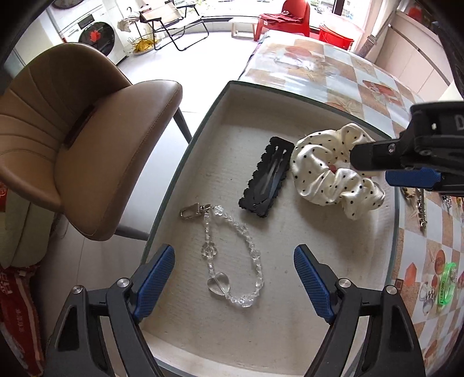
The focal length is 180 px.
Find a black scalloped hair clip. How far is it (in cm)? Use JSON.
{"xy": [265, 180], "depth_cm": 16.1}
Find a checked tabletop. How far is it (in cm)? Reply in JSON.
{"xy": [362, 78], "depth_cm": 22.4}
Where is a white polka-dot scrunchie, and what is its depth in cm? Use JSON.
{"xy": [325, 174], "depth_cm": 14.1}
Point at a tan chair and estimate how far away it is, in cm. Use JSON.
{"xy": [87, 151], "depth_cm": 35.8}
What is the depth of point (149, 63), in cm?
120.0
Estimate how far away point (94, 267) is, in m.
0.701
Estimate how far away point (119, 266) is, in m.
0.704
